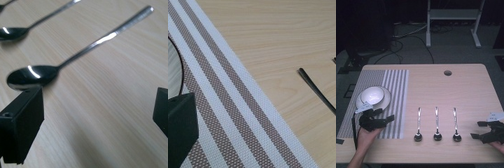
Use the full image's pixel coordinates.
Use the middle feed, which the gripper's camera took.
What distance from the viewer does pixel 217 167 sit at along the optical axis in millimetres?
148

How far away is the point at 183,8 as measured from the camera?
0.280 metres

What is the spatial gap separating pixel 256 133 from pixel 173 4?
0.216 meters

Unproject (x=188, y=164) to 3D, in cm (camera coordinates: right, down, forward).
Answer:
(-4.5, 5.8, 14.4)

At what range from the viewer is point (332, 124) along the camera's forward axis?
212 millimetres

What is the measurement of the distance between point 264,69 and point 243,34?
6.9 centimetres

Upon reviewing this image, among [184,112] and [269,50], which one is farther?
[269,50]

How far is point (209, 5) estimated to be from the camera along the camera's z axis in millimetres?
307

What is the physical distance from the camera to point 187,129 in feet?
0.284

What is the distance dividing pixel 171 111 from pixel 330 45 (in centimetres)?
33.0

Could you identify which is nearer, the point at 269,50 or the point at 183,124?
the point at 183,124

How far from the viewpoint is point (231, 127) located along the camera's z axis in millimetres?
175

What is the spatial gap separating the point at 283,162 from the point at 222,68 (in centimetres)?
11.8

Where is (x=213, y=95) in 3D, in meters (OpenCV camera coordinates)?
(-0.036, 0.011, 0.194)

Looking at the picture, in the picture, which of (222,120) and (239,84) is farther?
(239,84)

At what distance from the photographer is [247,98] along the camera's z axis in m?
0.203

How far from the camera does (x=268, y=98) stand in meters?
0.212

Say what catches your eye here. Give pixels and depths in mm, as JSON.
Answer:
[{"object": "placemat", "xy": [225, 115], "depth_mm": 181}]
